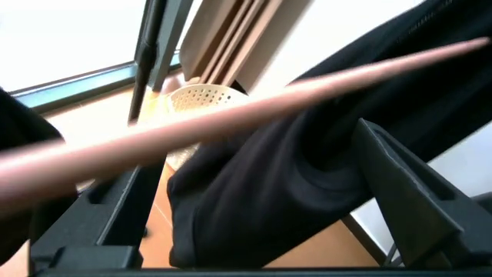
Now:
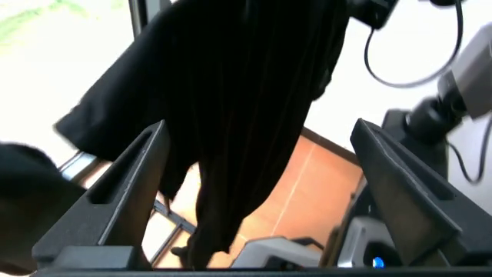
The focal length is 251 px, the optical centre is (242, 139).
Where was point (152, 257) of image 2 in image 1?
hidden
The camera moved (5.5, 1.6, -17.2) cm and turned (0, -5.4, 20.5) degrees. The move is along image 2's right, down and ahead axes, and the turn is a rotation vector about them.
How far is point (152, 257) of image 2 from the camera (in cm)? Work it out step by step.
Match in image 1: hidden, so can't triangulate
Depth ≈ 111.2 cm
